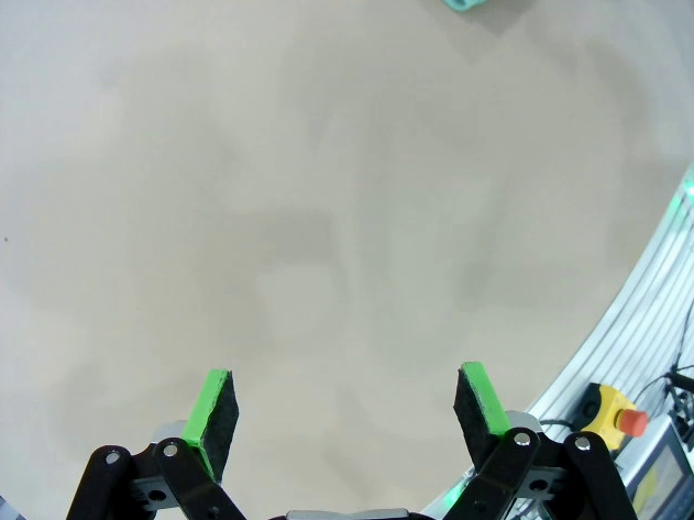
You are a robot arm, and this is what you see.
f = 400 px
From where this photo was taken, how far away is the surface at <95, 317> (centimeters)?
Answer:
Depth: 23.7 cm.
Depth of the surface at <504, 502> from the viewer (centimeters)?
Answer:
7.1 cm or so.
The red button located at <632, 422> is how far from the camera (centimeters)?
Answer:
Looks like 40.8 cm.
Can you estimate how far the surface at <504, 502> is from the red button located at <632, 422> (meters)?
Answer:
Just about 0.515 m.
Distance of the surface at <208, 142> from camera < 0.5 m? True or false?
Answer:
true
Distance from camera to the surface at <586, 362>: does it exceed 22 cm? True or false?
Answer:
true
